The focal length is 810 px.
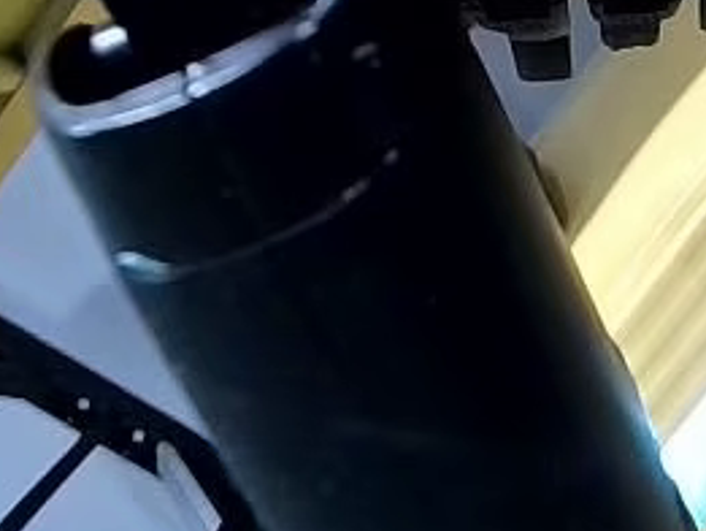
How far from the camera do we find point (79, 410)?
0.862 meters

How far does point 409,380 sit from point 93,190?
25mm

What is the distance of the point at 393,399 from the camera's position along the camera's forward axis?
62mm

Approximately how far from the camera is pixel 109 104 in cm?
5.6

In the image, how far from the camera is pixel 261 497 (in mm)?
70

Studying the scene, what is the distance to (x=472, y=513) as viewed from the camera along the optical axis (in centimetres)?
6.5

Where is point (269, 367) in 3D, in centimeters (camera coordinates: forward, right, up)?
(6.2, -0.5, -0.7)

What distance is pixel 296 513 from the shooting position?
0.223 feet

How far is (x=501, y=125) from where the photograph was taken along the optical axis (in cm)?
6.0

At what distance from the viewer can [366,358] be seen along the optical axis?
6.0 centimetres

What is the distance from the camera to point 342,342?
0.197 feet

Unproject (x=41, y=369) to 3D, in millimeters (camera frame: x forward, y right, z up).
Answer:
(854, -274, -91)

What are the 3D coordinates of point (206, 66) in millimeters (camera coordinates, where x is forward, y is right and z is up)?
(54, -9, 13)
